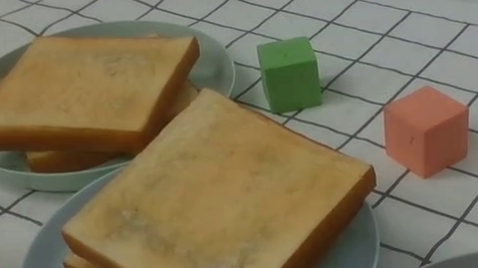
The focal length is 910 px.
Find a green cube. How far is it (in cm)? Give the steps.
Pixel: (286, 57)
Edges: (284, 40), (296, 110)
Apparent span = √((296 − 284)² + (110 − 40)²) = 71 px
Actual span ≈ 4.6 cm
Distance from the camera = focal length × actual span / apparent span = 910 × 4.6 / 71 = 59.0 cm
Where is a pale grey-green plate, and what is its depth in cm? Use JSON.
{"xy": [5, 168], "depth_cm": 57.3}
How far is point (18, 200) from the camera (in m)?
0.56
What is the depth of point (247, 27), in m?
0.70
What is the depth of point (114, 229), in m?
0.46
